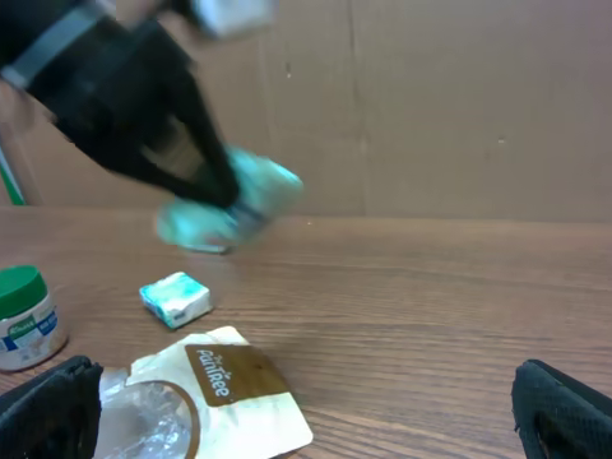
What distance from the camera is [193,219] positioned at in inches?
10.13

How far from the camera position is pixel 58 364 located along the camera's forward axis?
414 mm

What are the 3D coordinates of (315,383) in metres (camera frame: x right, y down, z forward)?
(0.008, 0.128, 0.345)

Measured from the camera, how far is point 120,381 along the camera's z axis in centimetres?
32.0

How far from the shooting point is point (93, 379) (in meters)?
0.10

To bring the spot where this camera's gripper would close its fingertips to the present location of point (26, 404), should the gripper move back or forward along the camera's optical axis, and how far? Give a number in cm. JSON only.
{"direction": "back", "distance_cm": 2.2}

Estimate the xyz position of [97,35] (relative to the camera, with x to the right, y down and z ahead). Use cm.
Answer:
(-9.3, -8.7, 18.5)

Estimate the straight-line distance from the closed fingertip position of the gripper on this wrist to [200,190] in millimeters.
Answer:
161

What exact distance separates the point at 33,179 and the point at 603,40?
1.11 metres

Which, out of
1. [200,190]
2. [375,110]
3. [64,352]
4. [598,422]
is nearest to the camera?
[598,422]

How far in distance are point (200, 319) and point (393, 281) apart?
0.714 ft

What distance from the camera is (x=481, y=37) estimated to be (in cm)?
49.1

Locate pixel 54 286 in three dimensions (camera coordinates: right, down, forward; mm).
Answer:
(-342, 77, 568)

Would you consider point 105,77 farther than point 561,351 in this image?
No

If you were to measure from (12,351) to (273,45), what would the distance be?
0.49 metres

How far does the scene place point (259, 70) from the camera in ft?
2.03

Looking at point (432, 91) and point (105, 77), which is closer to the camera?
point (105, 77)

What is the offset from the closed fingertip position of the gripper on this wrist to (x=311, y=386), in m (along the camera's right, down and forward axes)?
(0.003, 0.096, 0.248)

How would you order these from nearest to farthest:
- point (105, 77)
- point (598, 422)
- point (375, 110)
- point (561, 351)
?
1. point (598, 422)
2. point (105, 77)
3. point (561, 351)
4. point (375, 110)

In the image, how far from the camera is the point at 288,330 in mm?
414

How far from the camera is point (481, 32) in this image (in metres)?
0.49

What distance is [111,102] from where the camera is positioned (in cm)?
17.9

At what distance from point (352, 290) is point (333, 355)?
0.353 ft

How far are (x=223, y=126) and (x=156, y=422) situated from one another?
49.7 cm

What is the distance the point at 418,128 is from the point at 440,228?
143mm

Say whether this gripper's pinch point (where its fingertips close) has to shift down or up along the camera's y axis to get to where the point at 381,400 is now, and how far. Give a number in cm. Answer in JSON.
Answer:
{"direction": "down", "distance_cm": 9.9}

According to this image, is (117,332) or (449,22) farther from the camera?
(449,22)
